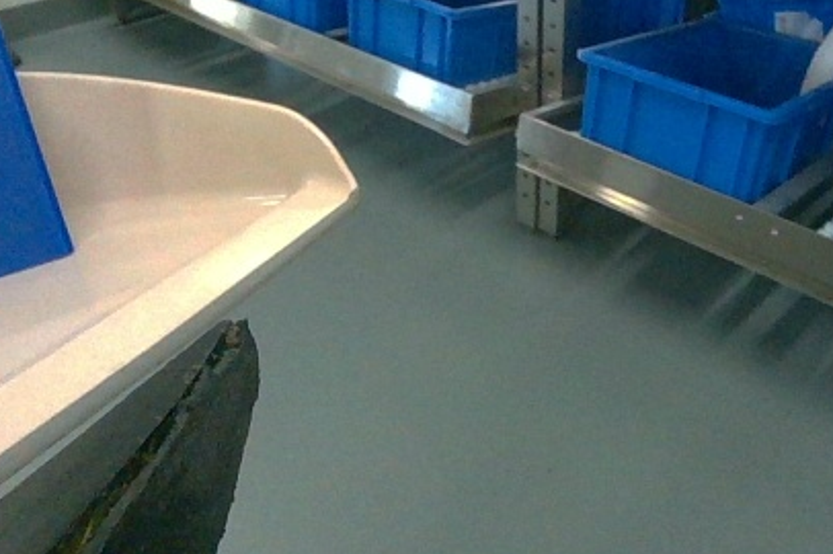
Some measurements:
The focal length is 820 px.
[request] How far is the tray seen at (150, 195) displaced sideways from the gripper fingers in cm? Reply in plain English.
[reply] Probably 14.5cm left.
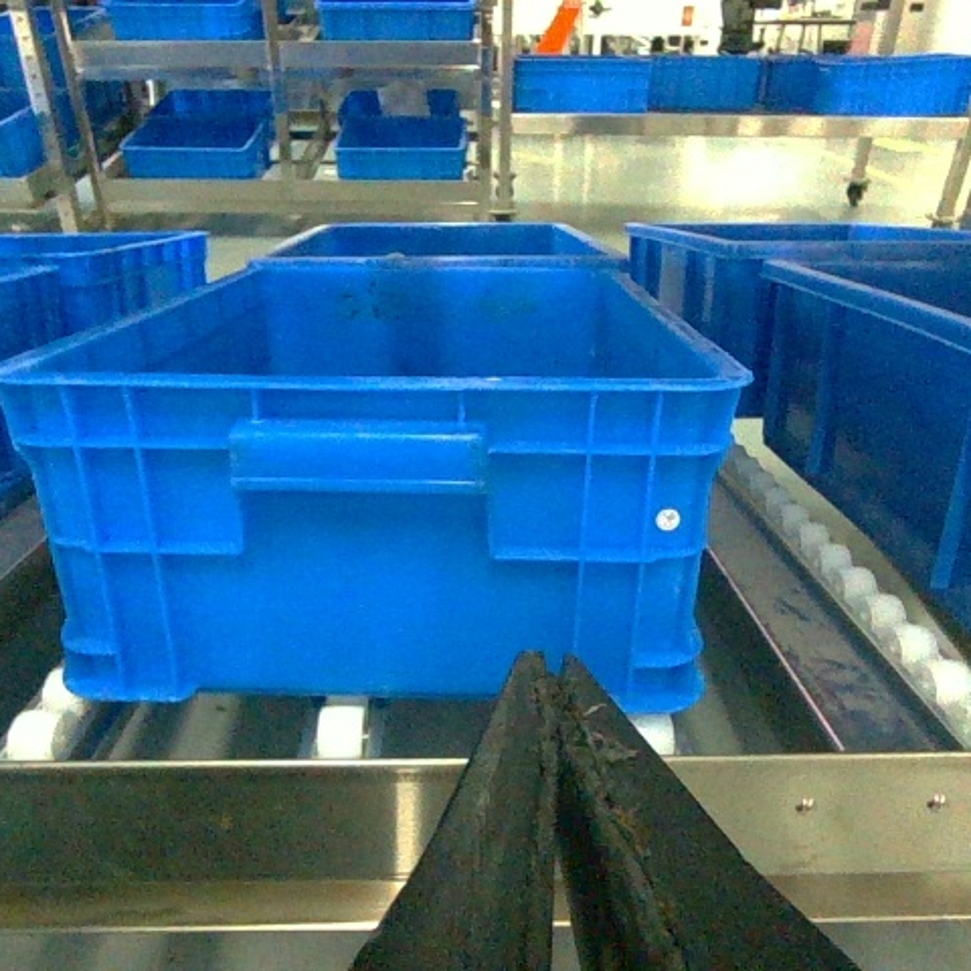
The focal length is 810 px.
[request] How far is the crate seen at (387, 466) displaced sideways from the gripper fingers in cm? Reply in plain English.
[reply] Probably 4.2cm left.
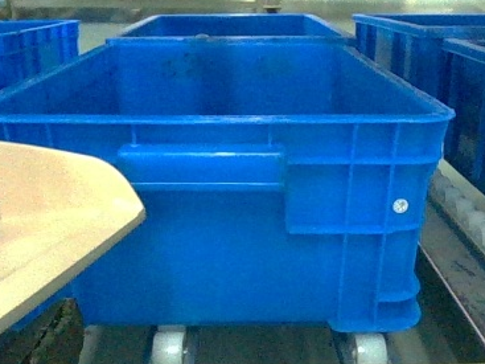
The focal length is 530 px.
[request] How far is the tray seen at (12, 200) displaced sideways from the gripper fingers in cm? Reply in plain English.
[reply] Probably 15.0cm left.
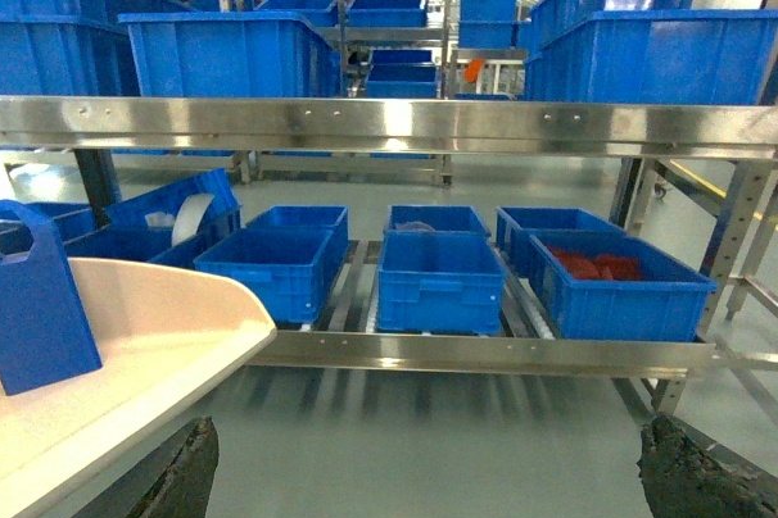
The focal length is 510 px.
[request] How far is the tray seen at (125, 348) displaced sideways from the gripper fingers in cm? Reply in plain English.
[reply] Probably 15.6cm left.
